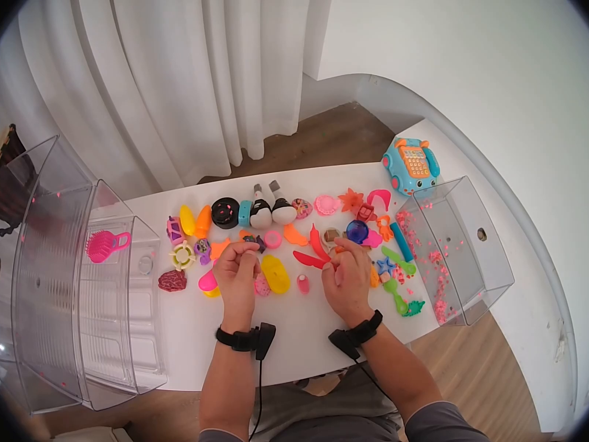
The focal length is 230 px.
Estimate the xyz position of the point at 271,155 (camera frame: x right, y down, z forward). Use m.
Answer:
(-0.141, -0.401, 1.348)

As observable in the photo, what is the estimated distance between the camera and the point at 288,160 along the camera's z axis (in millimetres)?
1337

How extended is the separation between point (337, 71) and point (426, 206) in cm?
88.8

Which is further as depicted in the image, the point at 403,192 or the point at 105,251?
the point at 403,192

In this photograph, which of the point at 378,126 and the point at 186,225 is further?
the point at 378,126

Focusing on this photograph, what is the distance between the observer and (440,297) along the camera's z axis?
1.450 ft

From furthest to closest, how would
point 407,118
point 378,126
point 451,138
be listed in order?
point 378,126, point 407,118, point 451,138

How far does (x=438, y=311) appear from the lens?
42.5cm

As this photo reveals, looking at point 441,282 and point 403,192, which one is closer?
point 441,282

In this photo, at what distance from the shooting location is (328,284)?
38.4 cm

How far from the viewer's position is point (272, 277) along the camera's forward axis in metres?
0.44

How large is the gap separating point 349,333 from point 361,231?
0.729 feet

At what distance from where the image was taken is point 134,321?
36.4 centimetres

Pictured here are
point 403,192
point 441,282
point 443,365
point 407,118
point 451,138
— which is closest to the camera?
point 441,282

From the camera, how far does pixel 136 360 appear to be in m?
0.33

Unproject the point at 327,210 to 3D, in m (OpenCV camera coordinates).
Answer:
(0.076, -0.025, 0.520)

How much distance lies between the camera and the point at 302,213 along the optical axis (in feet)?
1.66

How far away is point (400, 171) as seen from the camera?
537 mm

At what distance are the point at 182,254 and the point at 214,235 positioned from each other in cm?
8.5

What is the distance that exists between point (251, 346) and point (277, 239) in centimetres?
22.2

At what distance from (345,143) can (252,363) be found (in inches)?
56.77

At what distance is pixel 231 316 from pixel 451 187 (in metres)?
0.68

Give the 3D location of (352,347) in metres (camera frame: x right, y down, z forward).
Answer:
(0.109, 0.241, 0.374)
